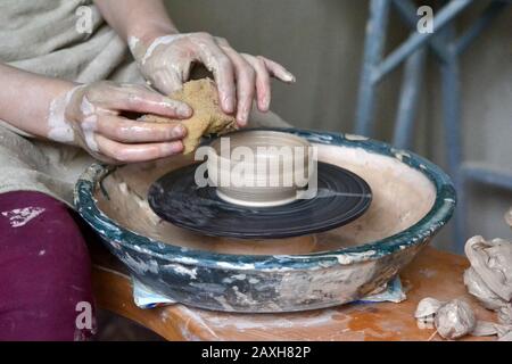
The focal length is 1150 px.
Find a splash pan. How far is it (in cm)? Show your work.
Location: (273, 258)
Edge pixels: (109, 245), (451, 214)
Apparent size = √((451 - 109)² + (245 - 214)²) = 343 px
Actual size ≈ 41.3 cm
Depth = focal length × actual size / apparent size = 1150 × 41.3 / 343 = 138.5 cm
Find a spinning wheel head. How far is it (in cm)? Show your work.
Location: (259, 199)
Edge pixels: (148, 195), (369, 195)
Apparent size = 369 - 148 = 221 px
Actual size ≈ 29.2 cm
Depth = focal length × actual size / apparent size = 1150 × 29.2 / 221 = 151.9 cm
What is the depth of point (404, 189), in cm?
161.8
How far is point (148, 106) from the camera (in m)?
1.454
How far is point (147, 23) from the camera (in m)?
1.750
